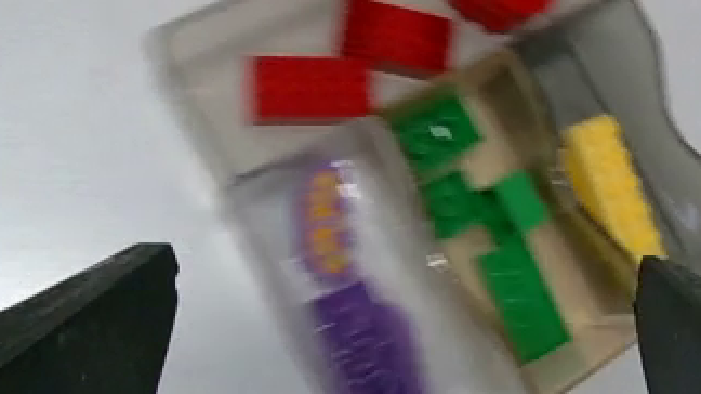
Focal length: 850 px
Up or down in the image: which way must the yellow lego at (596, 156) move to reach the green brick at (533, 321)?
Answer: down
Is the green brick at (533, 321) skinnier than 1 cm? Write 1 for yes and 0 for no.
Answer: 0
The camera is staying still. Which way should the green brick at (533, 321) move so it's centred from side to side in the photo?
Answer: left
